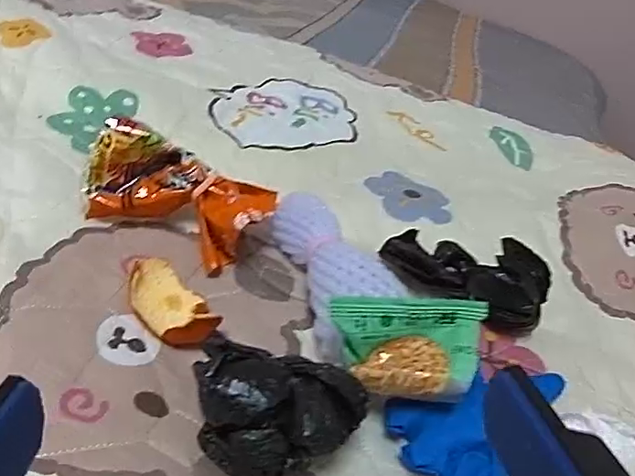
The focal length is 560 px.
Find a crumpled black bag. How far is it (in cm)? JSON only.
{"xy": [276, 409], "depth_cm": 22.1}
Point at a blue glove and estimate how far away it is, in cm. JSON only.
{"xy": [455, 466], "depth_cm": 25.1}
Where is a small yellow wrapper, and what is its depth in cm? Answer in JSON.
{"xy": [165, 300], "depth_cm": 32.5}
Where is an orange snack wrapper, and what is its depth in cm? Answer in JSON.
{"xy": [162, 186], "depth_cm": 37.1}
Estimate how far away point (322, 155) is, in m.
0.51
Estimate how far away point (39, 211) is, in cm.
37.4
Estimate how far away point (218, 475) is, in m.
0.24
